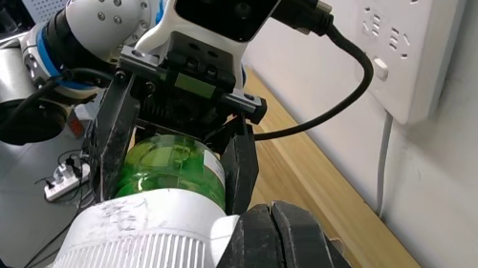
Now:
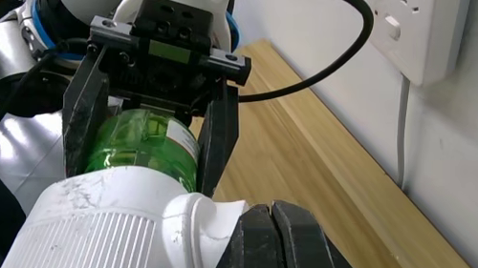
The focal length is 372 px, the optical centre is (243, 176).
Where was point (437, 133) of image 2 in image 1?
[416, 166]
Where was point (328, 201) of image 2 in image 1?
hidden
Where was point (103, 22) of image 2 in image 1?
[132, 52]
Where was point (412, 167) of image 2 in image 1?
[390, 197]
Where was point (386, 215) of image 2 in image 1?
[366, 242]
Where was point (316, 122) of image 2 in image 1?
[299, 151]
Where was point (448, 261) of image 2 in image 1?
out of view
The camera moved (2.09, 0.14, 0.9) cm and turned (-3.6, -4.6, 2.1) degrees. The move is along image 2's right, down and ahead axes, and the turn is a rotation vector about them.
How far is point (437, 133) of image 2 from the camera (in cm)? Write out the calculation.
Match in image 1: (416, 166)
Lens distortion: small
With the camera's turn undone = (416, 166) rotated by (3.6, 4.6, -2.1) degrees = (454, 134)
Disparity in x = 454 - 437 = 17 px
Pixels from centre = 454 - 243 = 211 px
Depth = (focal length × move right - pixels from centre × move ahead) / disparity = (372 × 2.09 - 211 × 0.9) / 17 = (777.48 - 189.9) / 17 = 587.58 / 17 = 34.6 cm
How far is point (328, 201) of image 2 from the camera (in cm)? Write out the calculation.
Match in image 1: hidden, so can't triangulate
Estimated depth ≈ 46.2 cm
